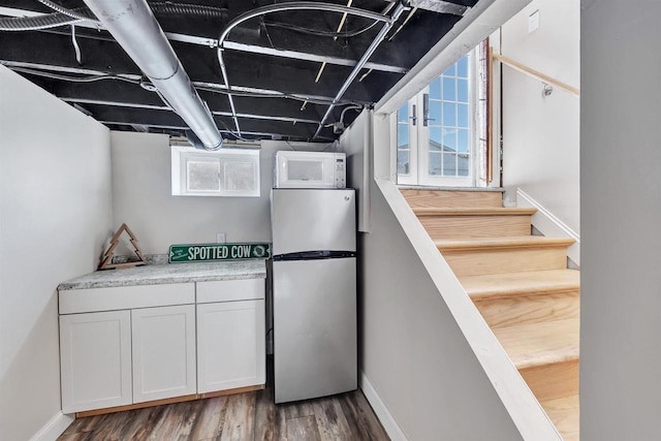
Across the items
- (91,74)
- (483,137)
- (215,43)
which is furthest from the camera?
(483,137)

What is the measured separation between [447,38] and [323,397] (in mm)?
2289

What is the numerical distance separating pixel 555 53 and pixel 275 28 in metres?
1.95

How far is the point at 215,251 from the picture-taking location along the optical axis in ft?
8.89

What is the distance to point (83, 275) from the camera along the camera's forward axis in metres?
2.08

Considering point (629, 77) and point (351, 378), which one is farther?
point (351, 378)

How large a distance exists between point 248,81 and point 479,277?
5.99ft

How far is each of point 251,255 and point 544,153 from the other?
2537 millimetres

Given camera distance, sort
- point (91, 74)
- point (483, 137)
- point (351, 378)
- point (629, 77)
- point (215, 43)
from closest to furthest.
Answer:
1. point (629, 77)
2. point (215, 43)
3. point (91, 74)
4. point (351, 378)
5. point (483, 137)

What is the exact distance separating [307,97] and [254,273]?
1.30 m

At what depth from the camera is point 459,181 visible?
3174 millimetres

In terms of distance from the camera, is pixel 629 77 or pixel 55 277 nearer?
pixel 629 77

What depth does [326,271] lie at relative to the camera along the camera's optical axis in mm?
2064

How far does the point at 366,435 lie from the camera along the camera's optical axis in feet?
5.70

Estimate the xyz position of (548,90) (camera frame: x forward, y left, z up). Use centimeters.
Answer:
(201, -153, 91)

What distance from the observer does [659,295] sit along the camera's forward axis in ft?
1.70

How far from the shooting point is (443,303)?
1.16 m

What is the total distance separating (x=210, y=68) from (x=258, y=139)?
1122 millimetres

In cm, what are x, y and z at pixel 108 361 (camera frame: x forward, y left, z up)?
(190, 146, -93)

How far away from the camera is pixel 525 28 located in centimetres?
225

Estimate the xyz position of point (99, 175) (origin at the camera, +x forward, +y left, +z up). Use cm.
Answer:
(233, 187, 37)

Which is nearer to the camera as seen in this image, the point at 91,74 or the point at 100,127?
the point at 91,74

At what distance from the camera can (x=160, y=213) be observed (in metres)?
2.64
